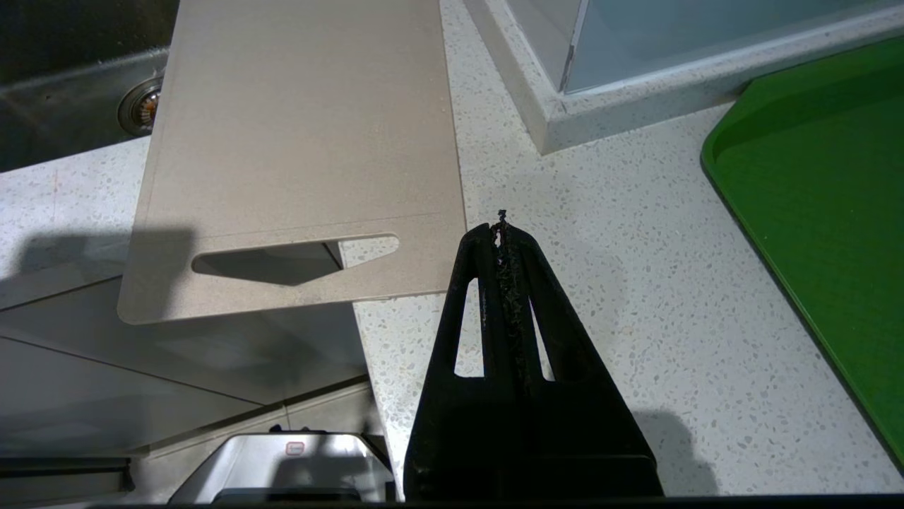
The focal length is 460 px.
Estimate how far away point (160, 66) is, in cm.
67.8
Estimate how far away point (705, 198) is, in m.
0.36
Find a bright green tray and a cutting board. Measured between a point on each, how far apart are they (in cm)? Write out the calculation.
Bright green tray: pixel (805, 143), depth ≈ 38.0 cm
Cutting board: pixel (302, 154), depth ≈ 37.8 cm
Gap across the image ≈ 42.1 cm
Depth gap = 38.0 − 37.8 = 0.2 cm
Distance = √(gap across the image² + depth gap²) = √(42.1² + 0.2²) = 42.1 cm
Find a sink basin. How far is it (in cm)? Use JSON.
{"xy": [86, 47], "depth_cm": 65.5}
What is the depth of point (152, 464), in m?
1.04
